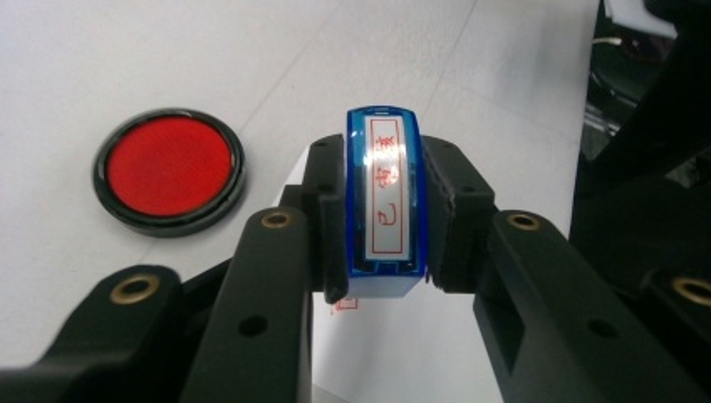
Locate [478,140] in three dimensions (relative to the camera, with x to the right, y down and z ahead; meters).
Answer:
(0.080, -0.040, 0.236)

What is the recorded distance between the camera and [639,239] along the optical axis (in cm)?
23.2

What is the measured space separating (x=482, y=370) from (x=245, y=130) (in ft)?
0.576

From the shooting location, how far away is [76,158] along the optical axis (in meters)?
0.182

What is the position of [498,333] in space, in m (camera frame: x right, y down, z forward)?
(0.030, 0.027, 0.075)

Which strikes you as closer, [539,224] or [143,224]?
[539,224]

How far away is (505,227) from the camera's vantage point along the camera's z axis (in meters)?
0.074

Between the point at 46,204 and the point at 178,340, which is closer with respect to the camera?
the point at 178,340

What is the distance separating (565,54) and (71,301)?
36.3 cm

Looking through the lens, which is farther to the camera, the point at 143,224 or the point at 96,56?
the point at 96,56

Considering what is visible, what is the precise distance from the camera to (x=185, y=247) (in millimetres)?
172

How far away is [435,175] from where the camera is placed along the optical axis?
8.9 centimetres

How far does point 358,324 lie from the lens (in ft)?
0.559

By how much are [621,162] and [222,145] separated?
381 mm

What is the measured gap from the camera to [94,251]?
164mm

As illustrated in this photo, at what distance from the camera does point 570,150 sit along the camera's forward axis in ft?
0.811

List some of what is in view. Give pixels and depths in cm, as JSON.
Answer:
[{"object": "blue stamp", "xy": [384, 202], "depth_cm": 8.5}]
